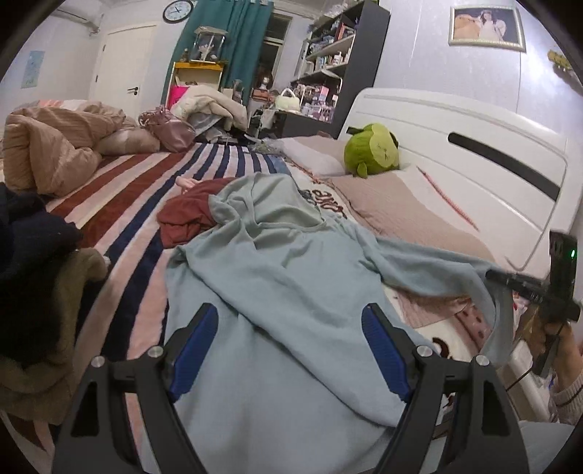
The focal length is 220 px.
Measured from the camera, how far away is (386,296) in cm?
35.8

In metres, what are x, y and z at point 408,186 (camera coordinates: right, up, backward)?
(0.452, 0.227, -0.752)

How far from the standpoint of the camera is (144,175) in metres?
0.60

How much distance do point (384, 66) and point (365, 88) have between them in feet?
1.01

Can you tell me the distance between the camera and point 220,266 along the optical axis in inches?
12.18

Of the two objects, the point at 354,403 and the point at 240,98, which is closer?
the point at 354,403

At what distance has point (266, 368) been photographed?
210 mm

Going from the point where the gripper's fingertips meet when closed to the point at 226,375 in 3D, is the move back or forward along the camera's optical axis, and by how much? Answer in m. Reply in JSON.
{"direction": "forward", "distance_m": 0.060}

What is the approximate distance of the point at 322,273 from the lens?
0.38 meters

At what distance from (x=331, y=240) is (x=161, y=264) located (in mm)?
343

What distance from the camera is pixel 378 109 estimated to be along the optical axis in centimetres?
112.3

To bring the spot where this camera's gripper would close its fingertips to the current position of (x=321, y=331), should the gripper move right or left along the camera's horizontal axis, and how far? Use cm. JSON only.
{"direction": "right", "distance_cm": 3.9}

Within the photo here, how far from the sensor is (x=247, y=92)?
2.35 m

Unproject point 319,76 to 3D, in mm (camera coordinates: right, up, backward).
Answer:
(281, 1702, -1762)

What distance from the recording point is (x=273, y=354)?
0.23 meters

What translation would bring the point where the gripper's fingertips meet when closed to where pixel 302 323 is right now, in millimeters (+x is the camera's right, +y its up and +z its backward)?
(14, -63, -139)

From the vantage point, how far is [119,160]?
668 mm

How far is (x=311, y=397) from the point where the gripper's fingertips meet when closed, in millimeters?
135

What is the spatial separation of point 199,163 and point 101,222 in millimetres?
565

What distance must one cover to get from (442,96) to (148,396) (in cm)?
125.4

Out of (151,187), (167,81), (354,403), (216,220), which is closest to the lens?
(354,403)

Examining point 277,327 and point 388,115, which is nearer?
point 277,327

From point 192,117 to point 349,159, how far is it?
4.561 ft

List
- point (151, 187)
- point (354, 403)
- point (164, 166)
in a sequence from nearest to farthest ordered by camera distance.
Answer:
point (354, 403) → point (151, 187) → point (164, 166)

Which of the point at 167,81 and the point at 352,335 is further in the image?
the point at 167,81

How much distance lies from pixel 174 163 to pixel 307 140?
84.0cm

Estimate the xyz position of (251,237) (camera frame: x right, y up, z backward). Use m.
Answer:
(-0.069, 0.014, -0.385)
